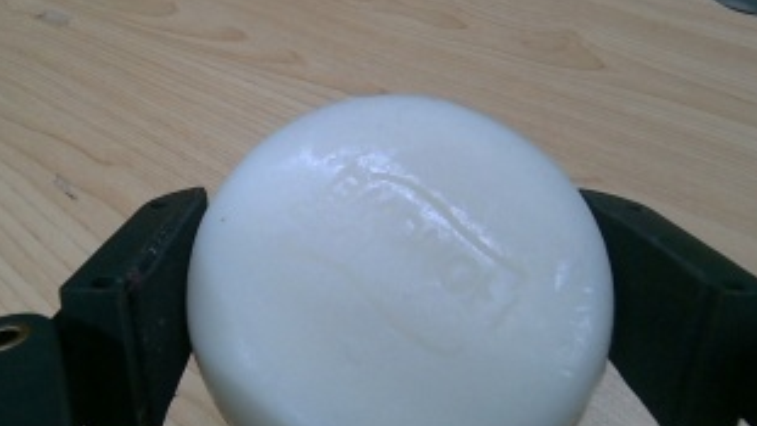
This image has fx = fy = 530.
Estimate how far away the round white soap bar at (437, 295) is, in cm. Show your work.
Actual size ≈ 6.2 cm
Endpoints: (188, 295), (609, 295)
Size in the image = 609 − 188 = 421 px
Distance = focal length × actual size / size in the image = 530 × 6.2 / 421 = 7.8 cm
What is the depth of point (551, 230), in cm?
7.8
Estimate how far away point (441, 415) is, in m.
0.069
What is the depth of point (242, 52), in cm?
26.9
